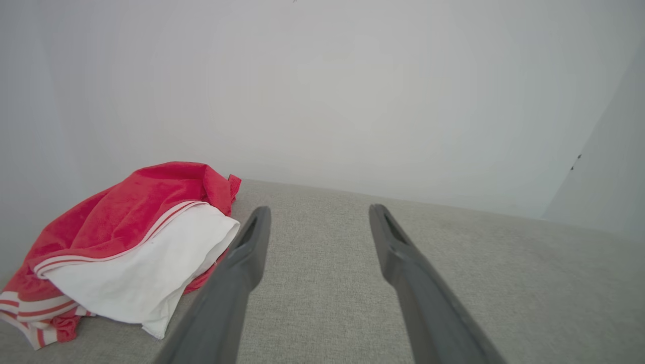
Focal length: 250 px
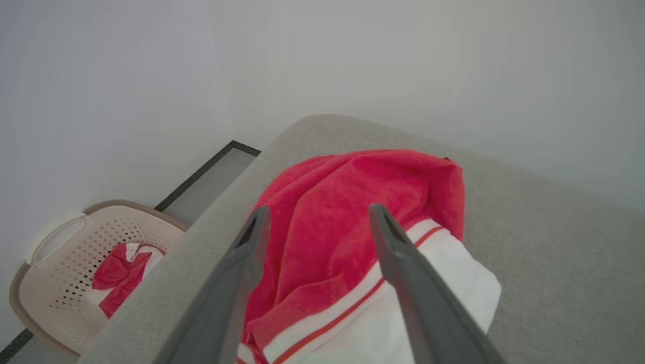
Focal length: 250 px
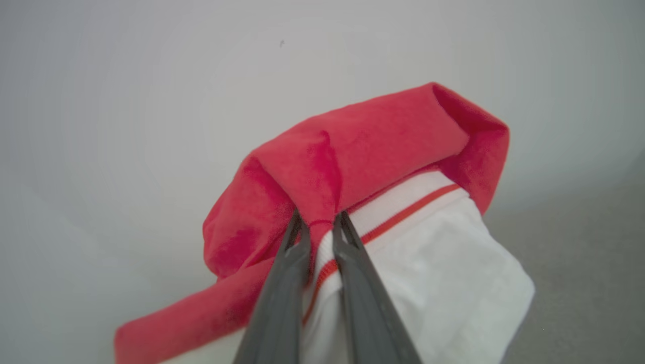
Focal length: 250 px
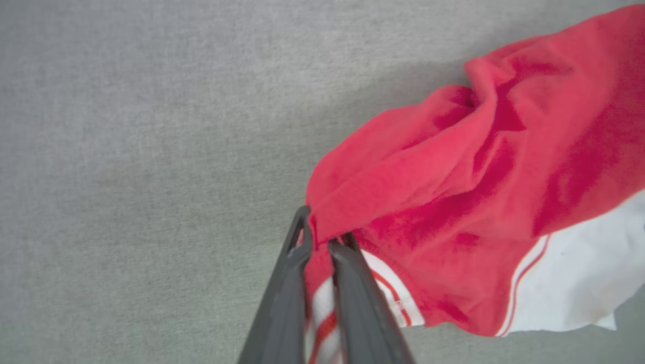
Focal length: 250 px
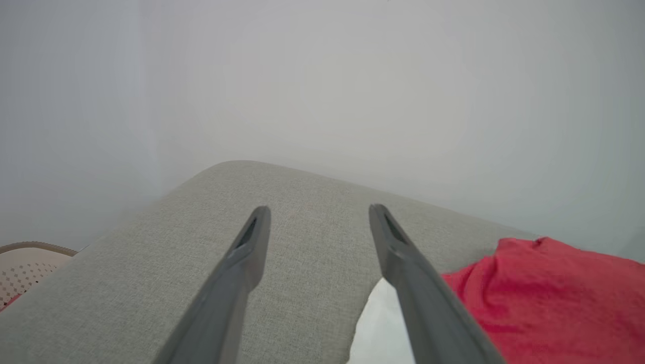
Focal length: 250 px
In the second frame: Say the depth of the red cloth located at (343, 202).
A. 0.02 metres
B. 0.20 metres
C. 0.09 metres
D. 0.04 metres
B

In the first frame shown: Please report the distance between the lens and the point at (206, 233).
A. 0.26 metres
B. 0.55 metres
A

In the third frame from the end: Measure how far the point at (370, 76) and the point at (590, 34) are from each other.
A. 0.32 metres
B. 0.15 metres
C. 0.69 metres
A

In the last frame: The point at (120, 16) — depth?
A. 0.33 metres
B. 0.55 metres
B

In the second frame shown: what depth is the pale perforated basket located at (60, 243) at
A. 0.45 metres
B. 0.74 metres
A

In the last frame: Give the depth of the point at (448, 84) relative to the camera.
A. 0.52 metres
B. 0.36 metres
A

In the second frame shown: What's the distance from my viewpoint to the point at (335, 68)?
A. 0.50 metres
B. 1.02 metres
A

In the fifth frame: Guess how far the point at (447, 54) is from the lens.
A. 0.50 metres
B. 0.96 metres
A

